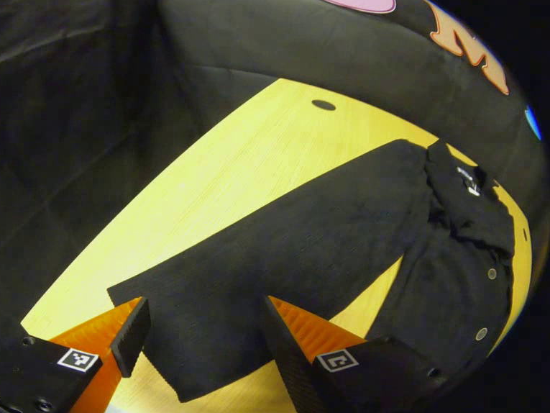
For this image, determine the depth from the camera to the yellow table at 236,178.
248 mm
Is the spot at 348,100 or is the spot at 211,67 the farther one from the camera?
the spot at 211,67
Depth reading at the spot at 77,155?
380 mm
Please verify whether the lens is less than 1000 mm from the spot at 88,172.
yes
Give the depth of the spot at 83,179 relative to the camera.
416 mm
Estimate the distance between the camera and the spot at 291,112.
374 mm
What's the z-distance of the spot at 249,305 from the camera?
158 mm
